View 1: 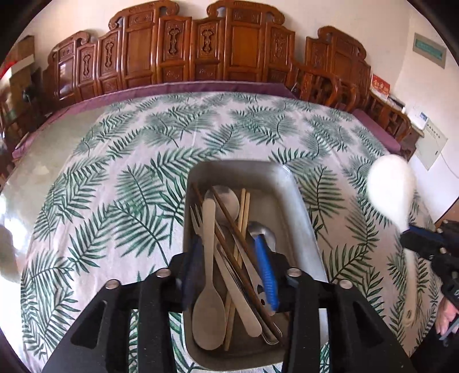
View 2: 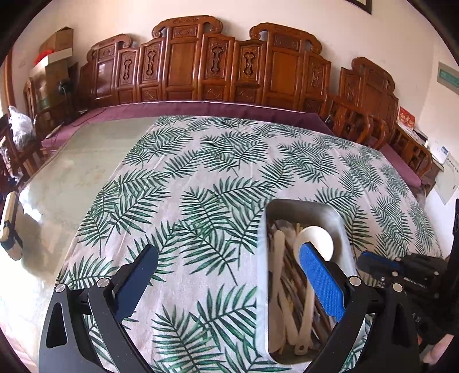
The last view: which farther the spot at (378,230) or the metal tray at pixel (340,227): The spot at (378,230)
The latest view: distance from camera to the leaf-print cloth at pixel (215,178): 13.6 inches
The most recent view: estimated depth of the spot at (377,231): 10.8 inches
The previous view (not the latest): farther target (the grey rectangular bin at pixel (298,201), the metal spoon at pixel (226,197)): The metal spoon
